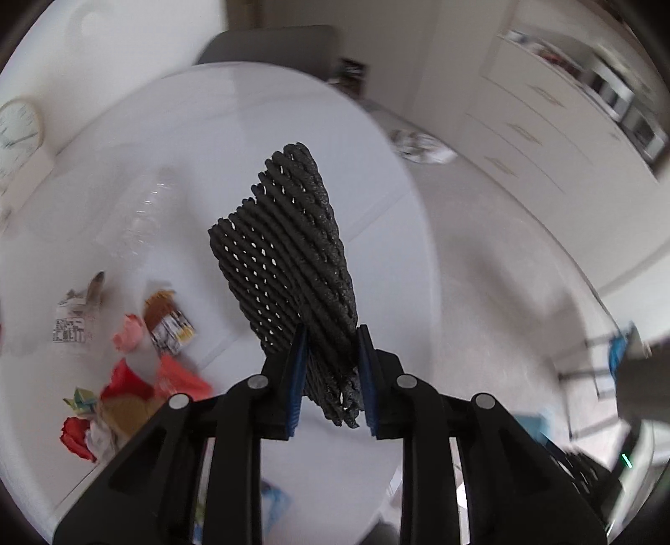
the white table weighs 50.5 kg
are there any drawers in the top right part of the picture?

yes, there's a white cabinet with drawers there.

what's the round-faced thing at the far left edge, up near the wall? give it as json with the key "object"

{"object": "clock"}

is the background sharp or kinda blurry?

kinda blurry

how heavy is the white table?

the white table weighs 50.5 kg.

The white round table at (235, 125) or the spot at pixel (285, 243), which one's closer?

the spot at pixel (285, 243)

